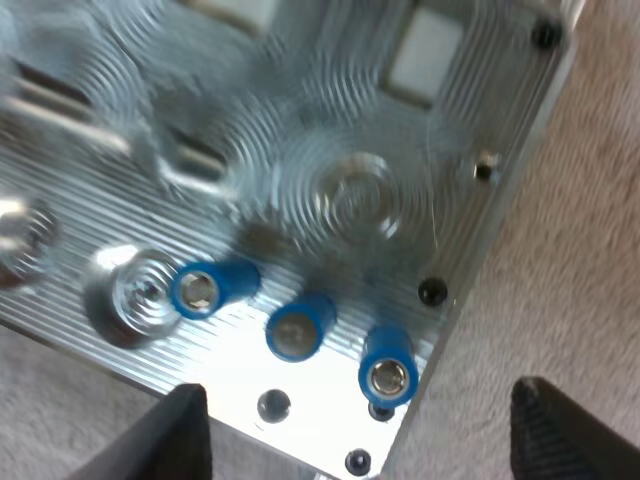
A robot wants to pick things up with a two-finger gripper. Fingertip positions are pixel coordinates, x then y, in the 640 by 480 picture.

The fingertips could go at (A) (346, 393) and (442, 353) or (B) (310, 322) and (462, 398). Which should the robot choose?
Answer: A

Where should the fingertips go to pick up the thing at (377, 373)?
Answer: [[368, 438], [411, 273]]

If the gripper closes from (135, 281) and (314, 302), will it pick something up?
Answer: No

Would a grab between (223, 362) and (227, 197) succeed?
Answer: Yes

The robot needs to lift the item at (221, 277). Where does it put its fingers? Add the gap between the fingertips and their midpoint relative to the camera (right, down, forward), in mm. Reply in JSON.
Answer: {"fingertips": [[220, 356], [227, 203]], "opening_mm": 55, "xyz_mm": [-36, 11, 216]}

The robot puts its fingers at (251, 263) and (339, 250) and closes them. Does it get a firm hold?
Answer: No

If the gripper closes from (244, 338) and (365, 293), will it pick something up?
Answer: No

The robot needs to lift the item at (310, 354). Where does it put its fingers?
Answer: [[298, 380], [310, 251]]

